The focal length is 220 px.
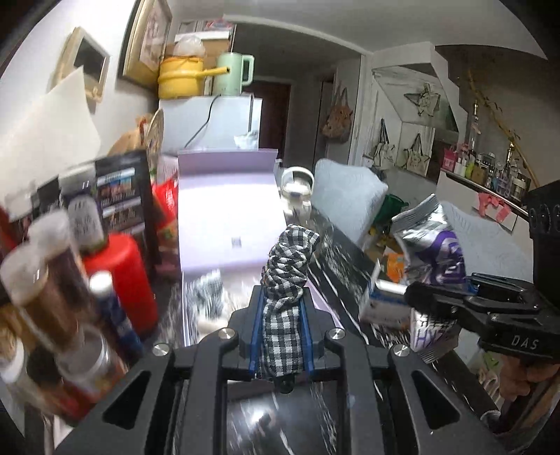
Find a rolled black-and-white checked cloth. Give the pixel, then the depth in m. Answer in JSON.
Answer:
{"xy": [288, 266], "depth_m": 0.113}

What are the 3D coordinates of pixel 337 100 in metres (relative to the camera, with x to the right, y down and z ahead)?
(0.681, -1.562, 2.054)

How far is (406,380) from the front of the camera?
4.9 centimetres

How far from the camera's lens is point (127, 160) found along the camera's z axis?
288mm

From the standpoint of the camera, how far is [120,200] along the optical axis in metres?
0.290

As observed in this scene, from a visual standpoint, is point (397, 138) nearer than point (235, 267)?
No

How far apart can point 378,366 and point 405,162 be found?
262.3cm

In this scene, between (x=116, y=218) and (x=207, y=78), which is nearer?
(x=116, y=218)

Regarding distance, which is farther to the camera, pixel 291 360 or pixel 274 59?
pixel 274 59

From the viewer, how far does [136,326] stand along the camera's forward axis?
0.264m

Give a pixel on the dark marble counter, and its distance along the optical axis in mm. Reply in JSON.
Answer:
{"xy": [335, 266], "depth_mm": 528}

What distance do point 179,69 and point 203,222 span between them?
81.8 centimetres

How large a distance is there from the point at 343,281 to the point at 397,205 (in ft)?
6.113

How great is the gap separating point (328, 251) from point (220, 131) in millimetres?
758

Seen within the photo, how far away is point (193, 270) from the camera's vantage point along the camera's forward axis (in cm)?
36.7

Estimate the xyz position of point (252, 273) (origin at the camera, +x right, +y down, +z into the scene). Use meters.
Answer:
(-0.051, 0.072, 0.409)

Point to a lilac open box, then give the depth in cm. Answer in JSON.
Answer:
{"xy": [224, 217], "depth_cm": 42.2}

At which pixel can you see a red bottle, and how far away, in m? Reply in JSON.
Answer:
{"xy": [119, 284], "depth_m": 0.227}

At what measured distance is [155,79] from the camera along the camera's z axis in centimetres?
68.9

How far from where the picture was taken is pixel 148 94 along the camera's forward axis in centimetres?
74.8

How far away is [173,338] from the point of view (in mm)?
294
